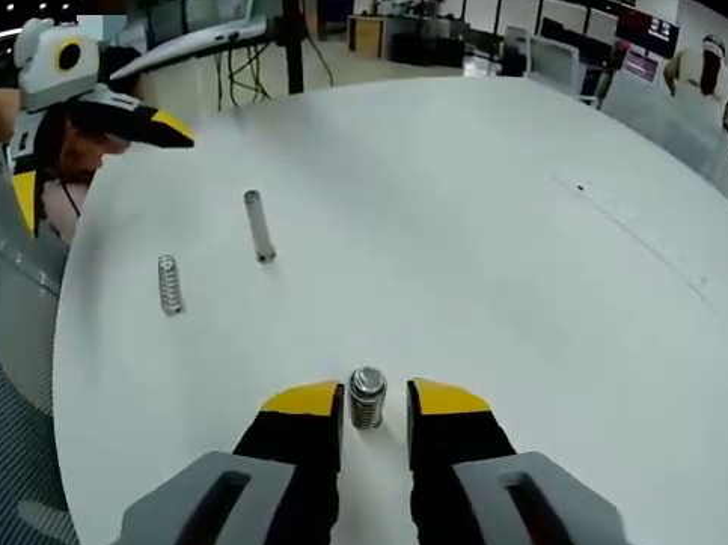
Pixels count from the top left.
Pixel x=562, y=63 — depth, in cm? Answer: About 158.9 centimeters.
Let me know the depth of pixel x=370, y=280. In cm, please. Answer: 23.1 centimeters.
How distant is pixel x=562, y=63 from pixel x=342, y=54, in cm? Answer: Just about 400.0 centimeters.
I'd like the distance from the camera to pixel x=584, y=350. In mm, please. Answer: Roughly 185 millimeters from the viewpoint.
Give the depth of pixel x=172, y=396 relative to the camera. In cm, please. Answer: It's about 15.9 centimeters away.
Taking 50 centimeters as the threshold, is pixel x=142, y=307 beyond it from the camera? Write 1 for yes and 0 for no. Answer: 0
